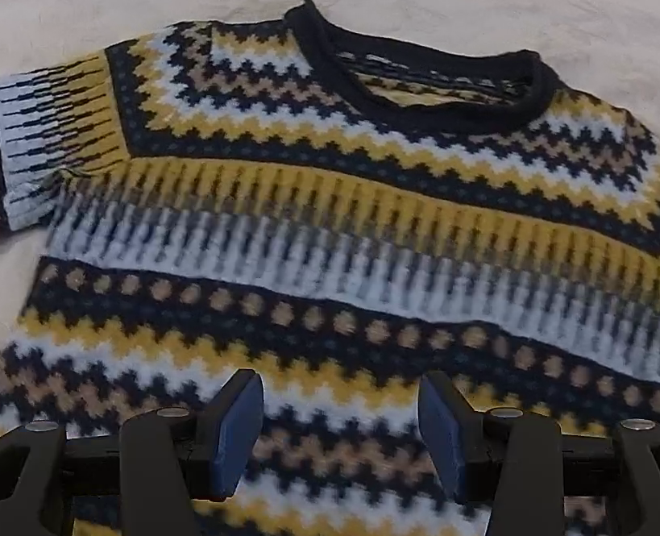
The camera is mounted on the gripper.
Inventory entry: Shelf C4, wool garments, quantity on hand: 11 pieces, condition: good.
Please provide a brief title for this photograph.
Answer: Patterned Knitwear Before a Robotic Gripper
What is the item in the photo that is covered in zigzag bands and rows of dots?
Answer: A knitted sweater
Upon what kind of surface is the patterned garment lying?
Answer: The garment is lying on a pale, off-white surface.
Quick check: how far is the small knitted sweater seen at x=349, y=226 from pixel x=162, y=515 in cm? A rough figure will do. Spell it out.
Answer: Twenty-six centimetres.
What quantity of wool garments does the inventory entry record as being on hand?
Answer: The entry records 11 pieces on hand.
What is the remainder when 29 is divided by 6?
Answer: Five
For pixel x=651, y=151 and pixel x=500, y=326, whose distance to the camera is larger?
Answer: Pixel x=651, y=151.
